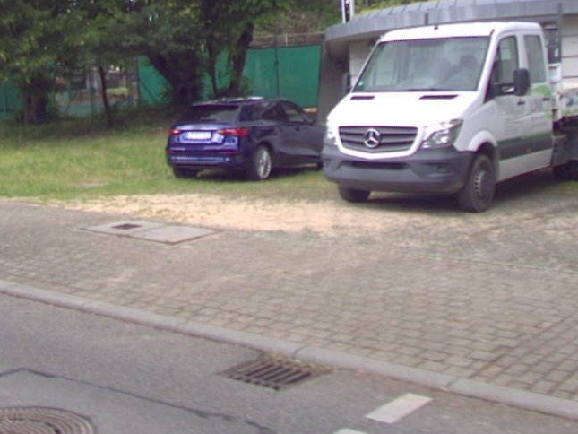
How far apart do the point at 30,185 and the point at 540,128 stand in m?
7.78

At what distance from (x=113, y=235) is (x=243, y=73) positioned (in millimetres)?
16759

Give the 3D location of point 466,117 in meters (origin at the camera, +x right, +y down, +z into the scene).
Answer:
(2.03, -1.14, 10.62)

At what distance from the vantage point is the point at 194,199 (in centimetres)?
1242

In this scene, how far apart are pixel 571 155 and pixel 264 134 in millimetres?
4776

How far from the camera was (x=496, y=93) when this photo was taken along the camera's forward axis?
1114cm

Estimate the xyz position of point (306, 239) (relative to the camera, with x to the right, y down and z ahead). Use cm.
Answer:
(14, 21, 905)

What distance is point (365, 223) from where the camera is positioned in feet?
33.4

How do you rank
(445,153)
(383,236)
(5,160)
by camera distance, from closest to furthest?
(383,236) < (445,153) < (5,160)

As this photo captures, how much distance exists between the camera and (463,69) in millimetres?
13446

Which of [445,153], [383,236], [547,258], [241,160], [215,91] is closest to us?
[547,258]

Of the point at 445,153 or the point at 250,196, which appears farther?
the point at 250,196

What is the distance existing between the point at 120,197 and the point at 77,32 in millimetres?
8018

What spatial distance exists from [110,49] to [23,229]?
38.1ft

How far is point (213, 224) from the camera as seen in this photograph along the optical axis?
397 inches

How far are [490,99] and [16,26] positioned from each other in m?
11.8

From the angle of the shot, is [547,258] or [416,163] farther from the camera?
[416,163]

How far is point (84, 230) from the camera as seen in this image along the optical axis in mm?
9790

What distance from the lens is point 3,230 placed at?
9676 mm

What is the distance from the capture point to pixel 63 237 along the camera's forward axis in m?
9.23

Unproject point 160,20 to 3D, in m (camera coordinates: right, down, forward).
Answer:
(-3.14, -4.64, 21.29)

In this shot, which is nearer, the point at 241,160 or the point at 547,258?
the point at 547,258

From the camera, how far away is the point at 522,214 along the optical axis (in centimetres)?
1074
